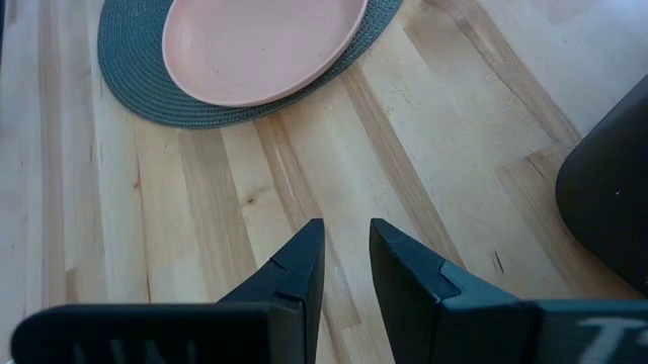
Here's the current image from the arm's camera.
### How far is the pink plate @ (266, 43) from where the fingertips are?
Approximately 23.4 cm

